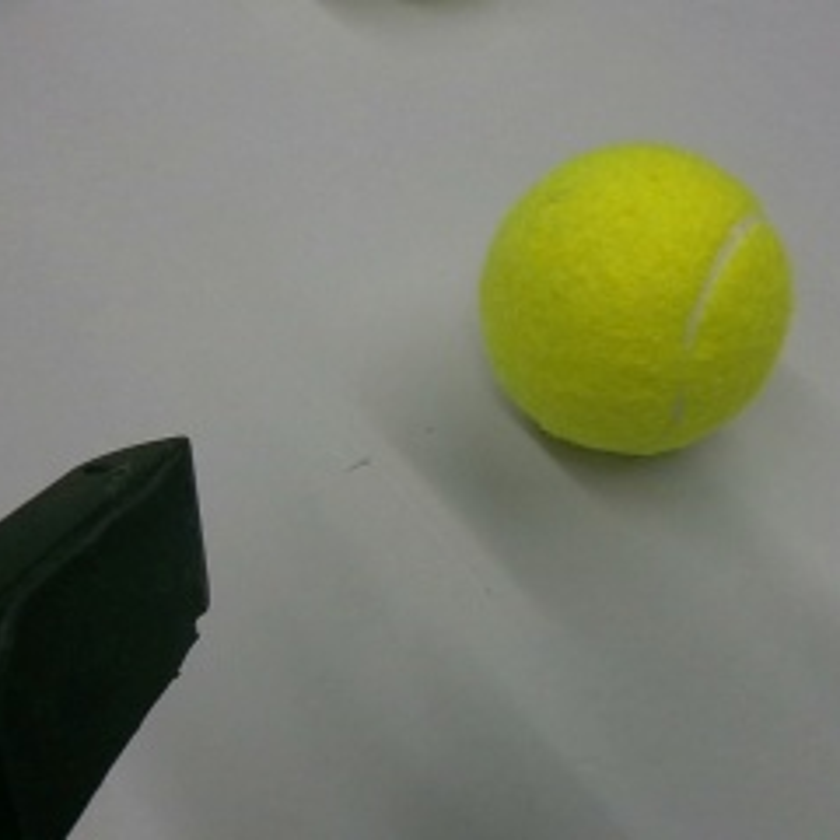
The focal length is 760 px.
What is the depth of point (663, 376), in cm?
14.1
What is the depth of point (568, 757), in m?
0.146
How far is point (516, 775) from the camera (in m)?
0.143
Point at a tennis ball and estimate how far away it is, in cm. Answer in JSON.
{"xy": [635, 302], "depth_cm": 13.7}
